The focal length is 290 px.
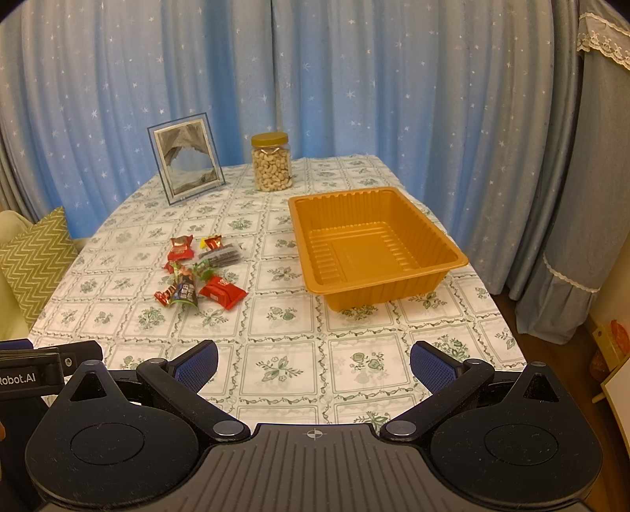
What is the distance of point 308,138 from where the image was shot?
38.62 inches

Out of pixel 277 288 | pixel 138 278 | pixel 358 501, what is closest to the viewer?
pixel 358 501

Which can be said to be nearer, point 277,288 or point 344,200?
point 277,288

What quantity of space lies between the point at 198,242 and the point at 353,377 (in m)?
0.405

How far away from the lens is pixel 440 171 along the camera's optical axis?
3.336 feet

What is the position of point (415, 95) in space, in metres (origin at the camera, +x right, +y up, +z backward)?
(0.369, 0.640, -0.885)

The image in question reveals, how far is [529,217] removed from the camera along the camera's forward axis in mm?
1130

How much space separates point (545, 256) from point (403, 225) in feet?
3.550

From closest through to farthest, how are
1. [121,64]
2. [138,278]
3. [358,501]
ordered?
[358,501] → [138,278] → [121,64]

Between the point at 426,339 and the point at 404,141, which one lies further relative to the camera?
the point at 404,141

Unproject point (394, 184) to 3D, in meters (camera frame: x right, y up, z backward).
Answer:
(0.206, 0.224, -0.712)

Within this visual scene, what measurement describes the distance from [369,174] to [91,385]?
2.638 feet

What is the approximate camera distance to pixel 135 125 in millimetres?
847

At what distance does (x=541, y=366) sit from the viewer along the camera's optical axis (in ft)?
0.229

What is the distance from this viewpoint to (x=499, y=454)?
0.042m

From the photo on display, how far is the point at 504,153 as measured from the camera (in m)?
1.012

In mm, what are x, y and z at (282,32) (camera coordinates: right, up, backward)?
(-100, 751, -693)

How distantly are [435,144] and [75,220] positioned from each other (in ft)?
5.285

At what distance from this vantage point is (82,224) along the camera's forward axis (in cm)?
107.1

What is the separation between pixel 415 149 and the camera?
102.0 centimetres

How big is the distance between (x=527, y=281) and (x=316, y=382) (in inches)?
57.05

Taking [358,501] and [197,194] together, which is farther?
[197,194]

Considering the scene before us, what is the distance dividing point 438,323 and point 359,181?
19.27 inches
